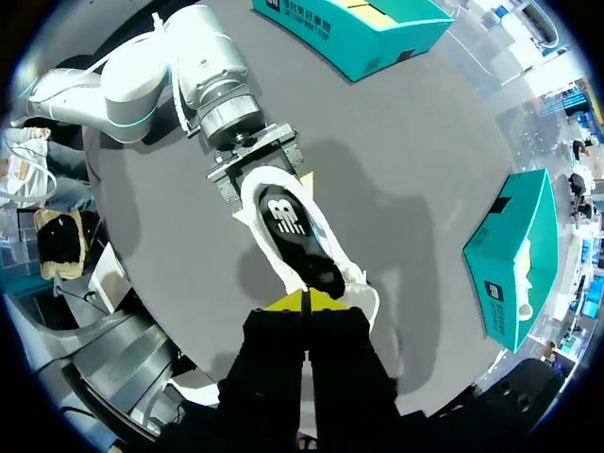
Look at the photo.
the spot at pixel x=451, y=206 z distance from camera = 31.6 centimetres.
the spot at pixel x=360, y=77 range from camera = 29.1 centimetres.
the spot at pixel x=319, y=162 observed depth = 30.7 centimetres.
